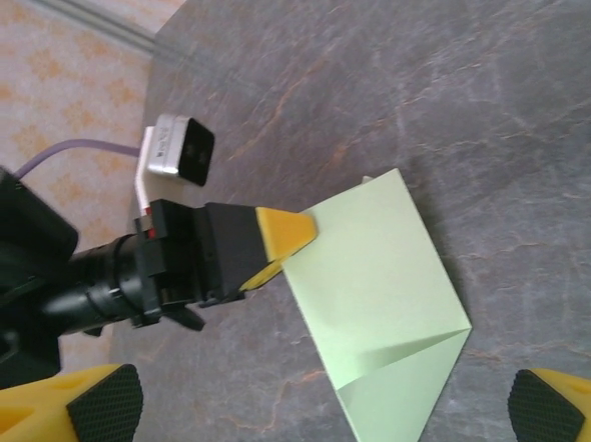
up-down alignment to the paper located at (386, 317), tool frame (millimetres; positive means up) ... -78
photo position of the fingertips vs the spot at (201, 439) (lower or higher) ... higher
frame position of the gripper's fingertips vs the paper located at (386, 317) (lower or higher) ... lower
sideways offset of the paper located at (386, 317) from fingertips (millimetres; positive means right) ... +37
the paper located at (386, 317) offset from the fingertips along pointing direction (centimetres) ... 12.7
